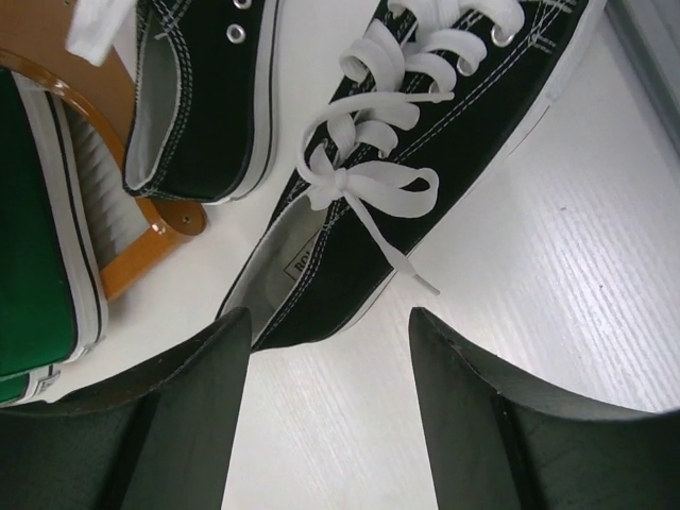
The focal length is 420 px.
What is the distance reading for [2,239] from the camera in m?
0.24

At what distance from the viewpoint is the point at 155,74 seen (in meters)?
0.19

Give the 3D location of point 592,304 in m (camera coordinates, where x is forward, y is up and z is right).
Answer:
(0.197, -0.022, 0.120)

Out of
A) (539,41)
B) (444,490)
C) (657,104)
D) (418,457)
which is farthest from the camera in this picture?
(418,457)

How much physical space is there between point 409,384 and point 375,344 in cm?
2.9

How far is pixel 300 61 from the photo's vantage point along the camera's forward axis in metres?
0.24

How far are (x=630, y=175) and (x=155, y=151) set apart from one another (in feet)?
0.72

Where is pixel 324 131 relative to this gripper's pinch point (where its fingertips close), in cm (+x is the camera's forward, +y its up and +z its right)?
(0.5, 6.7, -0.2)

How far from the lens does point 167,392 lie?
75 mm

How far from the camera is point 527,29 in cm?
15.1

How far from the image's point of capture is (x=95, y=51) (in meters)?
0.16

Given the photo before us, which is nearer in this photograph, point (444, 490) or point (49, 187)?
point (444, 490)

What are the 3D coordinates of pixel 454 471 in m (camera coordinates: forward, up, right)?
(0.092, -0.048, 0.026)

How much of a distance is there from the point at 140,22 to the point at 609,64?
20.9 cm

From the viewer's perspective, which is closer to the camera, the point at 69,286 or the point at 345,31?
the point at 345,31

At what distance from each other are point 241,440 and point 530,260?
0.729ft

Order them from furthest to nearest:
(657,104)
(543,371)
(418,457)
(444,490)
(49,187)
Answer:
(49,187)
(418,457)
(543,371)
(657,104)
(444,490)

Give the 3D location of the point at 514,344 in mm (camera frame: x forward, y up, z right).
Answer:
(212, -44, 90)

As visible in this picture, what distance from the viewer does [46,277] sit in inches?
10.02

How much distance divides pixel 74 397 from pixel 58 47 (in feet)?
0.81

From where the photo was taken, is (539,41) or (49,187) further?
(49,187)

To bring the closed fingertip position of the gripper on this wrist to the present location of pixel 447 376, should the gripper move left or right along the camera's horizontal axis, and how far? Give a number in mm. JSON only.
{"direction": "right", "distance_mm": 29}

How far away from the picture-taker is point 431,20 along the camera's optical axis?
0.15 metres

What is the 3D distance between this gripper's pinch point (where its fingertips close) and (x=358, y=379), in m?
0.11

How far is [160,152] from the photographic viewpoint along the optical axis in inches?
7.57

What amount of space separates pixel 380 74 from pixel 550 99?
0.09 meters

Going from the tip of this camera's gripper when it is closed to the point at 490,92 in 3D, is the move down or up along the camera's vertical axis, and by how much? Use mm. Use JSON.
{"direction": "up", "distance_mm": 84}
